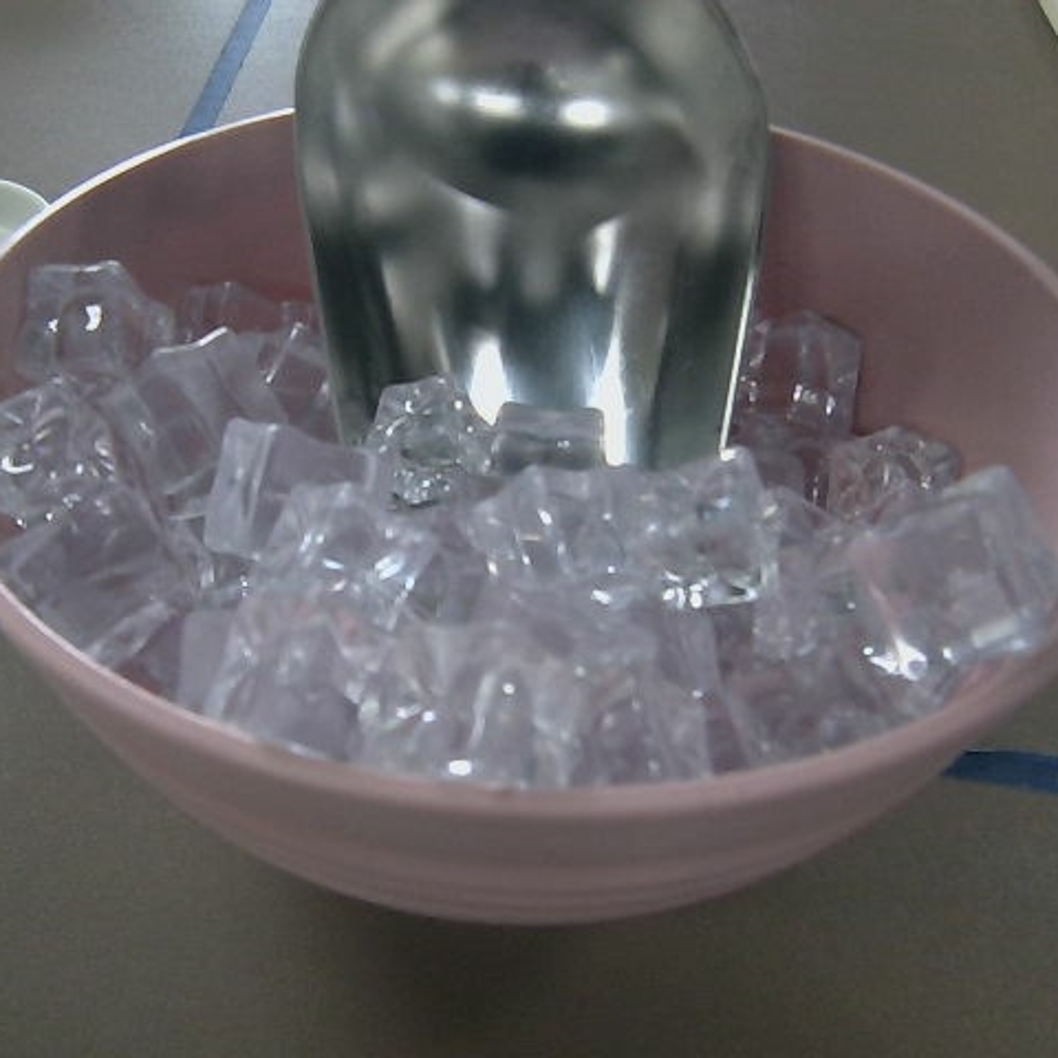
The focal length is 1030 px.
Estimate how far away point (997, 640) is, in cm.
14.6
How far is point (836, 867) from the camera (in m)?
0.23
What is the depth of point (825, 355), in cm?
22.8
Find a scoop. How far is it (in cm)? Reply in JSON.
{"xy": [541, 241], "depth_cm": 20.6}
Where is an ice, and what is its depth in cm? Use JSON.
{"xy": [93, 325], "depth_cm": 19.6}
